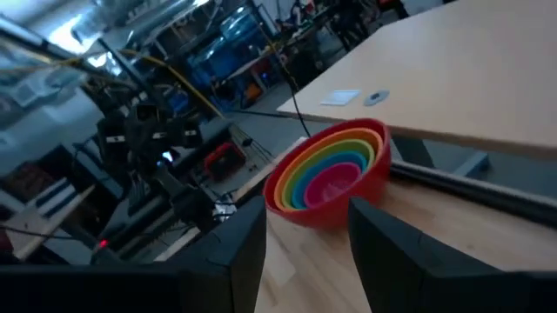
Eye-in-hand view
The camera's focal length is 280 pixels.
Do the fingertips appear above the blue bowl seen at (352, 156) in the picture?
No.
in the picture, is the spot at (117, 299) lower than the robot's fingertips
Yes.
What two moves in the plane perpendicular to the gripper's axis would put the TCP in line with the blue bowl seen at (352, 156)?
To center the blue bowl seen at (352, 156) on the tool axis, the gripper moves 0.126 m to the right and 0.130 m down.
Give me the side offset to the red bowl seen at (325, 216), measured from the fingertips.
0.060 m to the right to line up with the red bowl seen at (325, 216).
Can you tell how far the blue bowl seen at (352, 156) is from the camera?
0.534 m from the camera.
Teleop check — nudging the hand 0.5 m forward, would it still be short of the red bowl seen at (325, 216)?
No.
